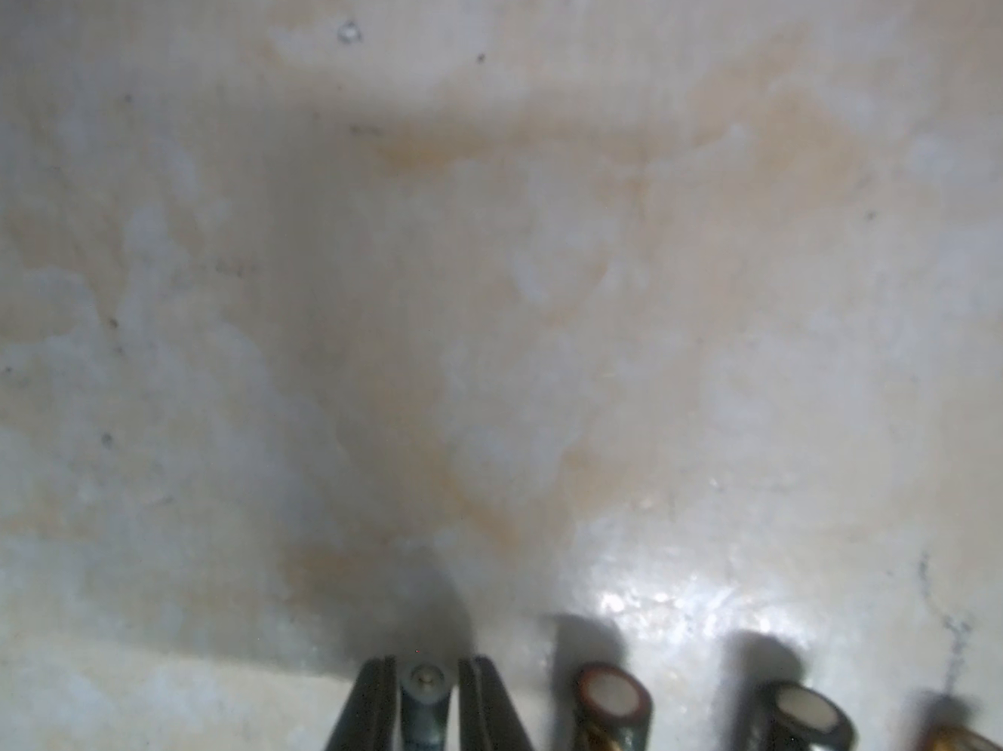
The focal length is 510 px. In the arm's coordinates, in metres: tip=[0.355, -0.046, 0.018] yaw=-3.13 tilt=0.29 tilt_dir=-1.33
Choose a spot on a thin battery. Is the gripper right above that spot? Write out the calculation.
Thin battery: at (423, 734)
Where the gripper would land: (442, 681)
Offset right in the picture ≈ -0.003 m
Offset up in the picture ≈ -0.006 m
Picture right, in the arm's axes = (cos(yaw), sin(yaw)) = (cos(-3.13), sin(-3.13)) = (-1.000, -0.012)
Picture up, in the arm's axes = (-sin(yaw), cos(yaw)) = (0.012, -1.000)
Move = offset right × picture right + offset up × picture up = -0.003 × (-1.000, -0.012) + (-0.006) × (0.012, -1.000) = (0.003, 0.006) m
New position = tip + move = (0.355, -0.046) + (0.003, 0.006) = (0.358, -0.040) m
Length of the move = √(0.003² + 0.006²) = 0.007 m
Lined up (within 0.02 m)? 0.007 < 0.02, so yes
